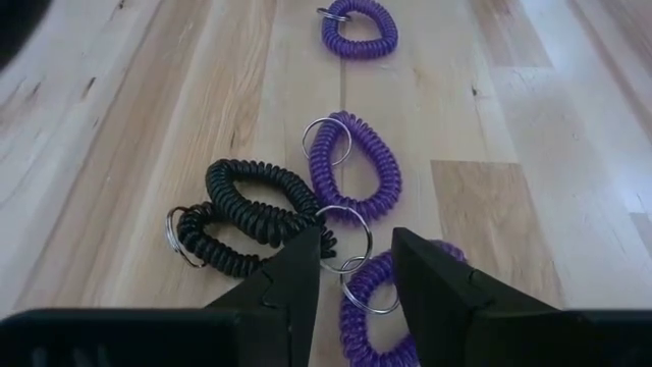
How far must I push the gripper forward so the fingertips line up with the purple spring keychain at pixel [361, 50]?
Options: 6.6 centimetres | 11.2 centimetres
11.2 centimetres
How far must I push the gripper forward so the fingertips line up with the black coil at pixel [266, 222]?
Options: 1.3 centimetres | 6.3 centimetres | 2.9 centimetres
1.3 centimetres
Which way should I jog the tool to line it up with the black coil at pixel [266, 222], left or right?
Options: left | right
left
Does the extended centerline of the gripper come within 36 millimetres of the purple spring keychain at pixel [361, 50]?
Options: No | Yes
No
